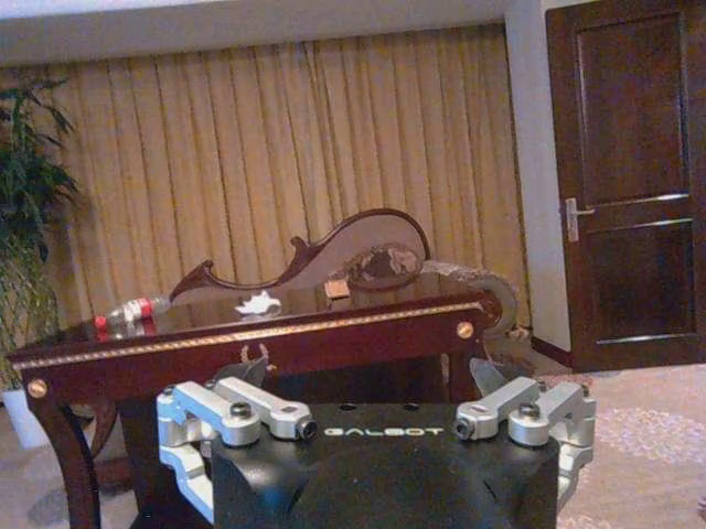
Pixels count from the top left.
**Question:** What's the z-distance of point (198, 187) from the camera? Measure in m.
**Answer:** 3.09 m

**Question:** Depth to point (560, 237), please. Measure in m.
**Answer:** 2.48 m

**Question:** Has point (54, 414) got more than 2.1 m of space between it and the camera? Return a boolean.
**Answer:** false

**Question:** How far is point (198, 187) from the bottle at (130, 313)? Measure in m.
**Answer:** 2.03 m

